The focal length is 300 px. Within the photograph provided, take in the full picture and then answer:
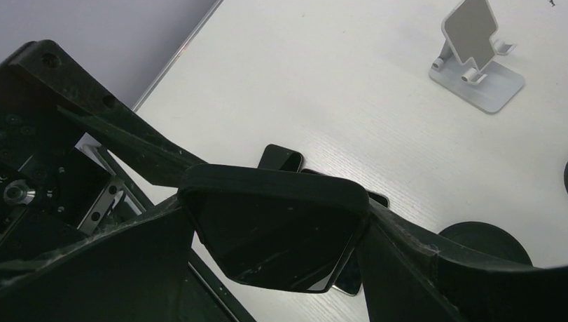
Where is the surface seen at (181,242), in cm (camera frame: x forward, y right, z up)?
(12.1, -4.1, -3.3)

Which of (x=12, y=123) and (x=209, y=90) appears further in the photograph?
(x=209, y=90)

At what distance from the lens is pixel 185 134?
0.583m

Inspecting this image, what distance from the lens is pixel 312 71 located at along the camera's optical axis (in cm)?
52.7

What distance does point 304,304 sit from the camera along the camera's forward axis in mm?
432

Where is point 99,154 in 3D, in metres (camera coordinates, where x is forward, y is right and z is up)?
(0.652, -0.404, 0.014)

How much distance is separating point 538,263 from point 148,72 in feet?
2.496

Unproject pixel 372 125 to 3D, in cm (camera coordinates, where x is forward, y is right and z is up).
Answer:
(46.8, 13.7, 5.5)

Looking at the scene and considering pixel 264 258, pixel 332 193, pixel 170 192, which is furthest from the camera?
pixel 170 192

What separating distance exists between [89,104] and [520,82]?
0.499 metres

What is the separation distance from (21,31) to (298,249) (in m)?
0.600

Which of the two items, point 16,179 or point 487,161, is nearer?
point 16,179

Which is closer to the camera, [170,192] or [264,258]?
[264,258]

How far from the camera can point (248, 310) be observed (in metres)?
0.456

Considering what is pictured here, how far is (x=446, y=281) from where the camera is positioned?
65 mm

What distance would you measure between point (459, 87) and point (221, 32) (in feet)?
1.487

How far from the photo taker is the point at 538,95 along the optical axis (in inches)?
15.97

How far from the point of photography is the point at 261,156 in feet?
1.692

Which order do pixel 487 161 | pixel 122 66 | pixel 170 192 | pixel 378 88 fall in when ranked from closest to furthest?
pixel 487 161 → pixel 378 88 → pixel 170 192 → pixel 122 66

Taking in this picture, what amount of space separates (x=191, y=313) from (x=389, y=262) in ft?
1.562

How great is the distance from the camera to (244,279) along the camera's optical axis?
0.157 meters

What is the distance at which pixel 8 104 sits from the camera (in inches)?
5.75

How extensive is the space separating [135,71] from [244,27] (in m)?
0.260
